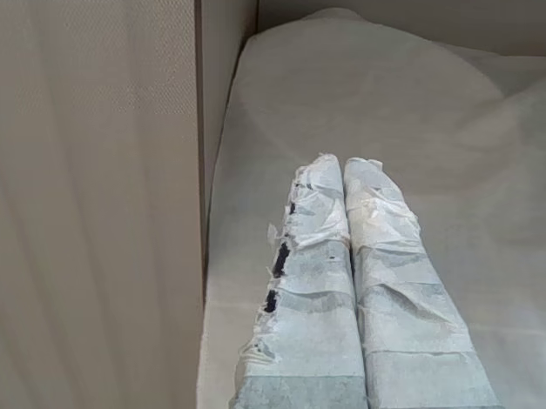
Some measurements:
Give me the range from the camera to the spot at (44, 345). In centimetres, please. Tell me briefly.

The spot at (44, 345) lies at roughly 45.0 centimetres from the camera.

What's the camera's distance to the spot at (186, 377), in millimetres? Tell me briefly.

The spot at (186, 377) lies at roughly 471 millimetres from the camera.

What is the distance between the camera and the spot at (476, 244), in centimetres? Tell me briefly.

The z-distance from the camera to the spot at (476, 244) is 38.3 centimetres.

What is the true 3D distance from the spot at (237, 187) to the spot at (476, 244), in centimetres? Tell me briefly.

The spot at (476, 244) lies at a distance from the spot at (237, 187) of about 16.9 centimetres.

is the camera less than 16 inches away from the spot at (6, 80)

Yes.

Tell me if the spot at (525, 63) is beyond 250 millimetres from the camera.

Yes.

